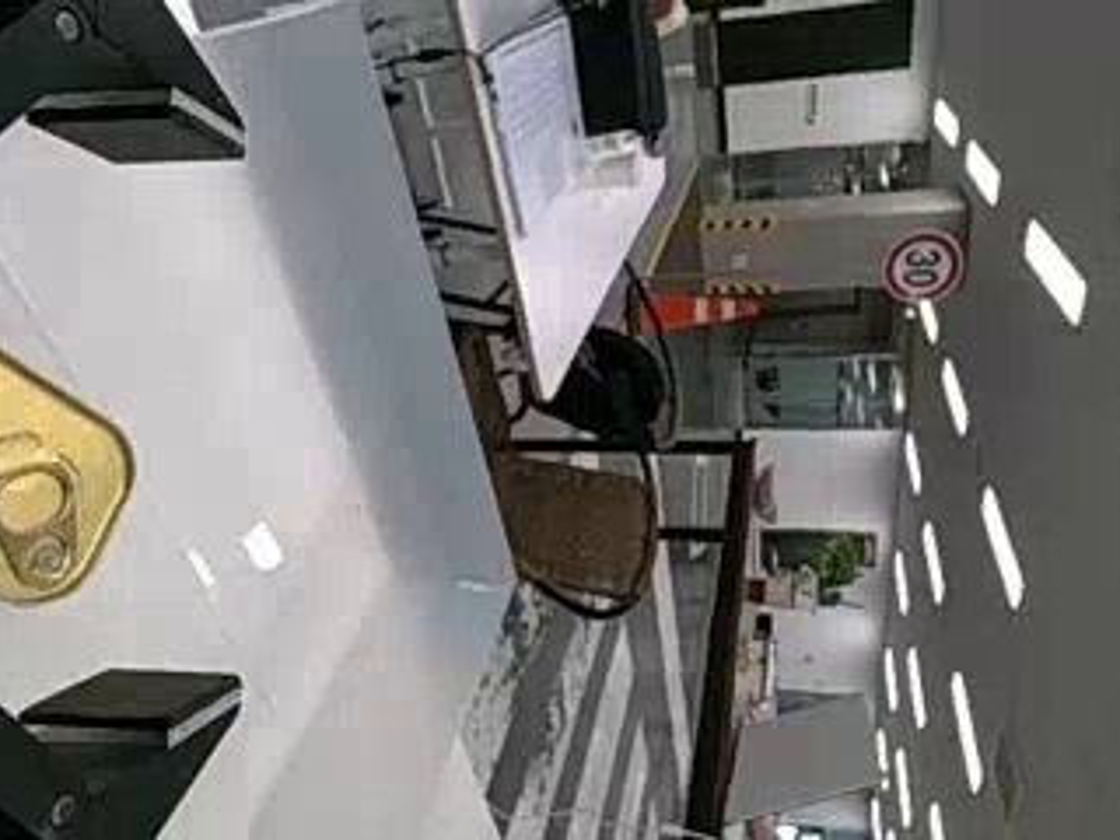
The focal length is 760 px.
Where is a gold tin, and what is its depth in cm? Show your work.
Pixel: (50, 463)
Edges: (49, 383), (49, 600)
Span in the image = 600 − 383 = 217 px
True span ≈ 6.0 cm
Distance = focal length × true span ÷ span in the image = 760 × 6.0 ÷ 217 = 21.0 cm
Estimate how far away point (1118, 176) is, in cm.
383.9
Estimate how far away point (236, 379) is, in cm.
35.5
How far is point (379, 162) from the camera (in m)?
0.35
